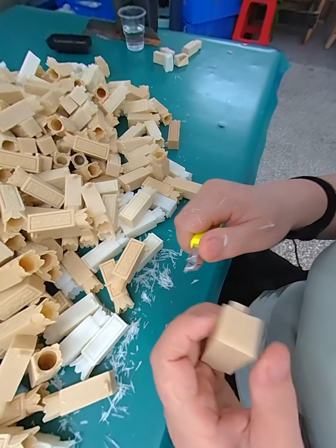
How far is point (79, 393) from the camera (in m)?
0.189
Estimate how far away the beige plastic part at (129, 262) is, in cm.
24.4
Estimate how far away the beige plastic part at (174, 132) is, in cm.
38.9
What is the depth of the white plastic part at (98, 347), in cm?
22.0
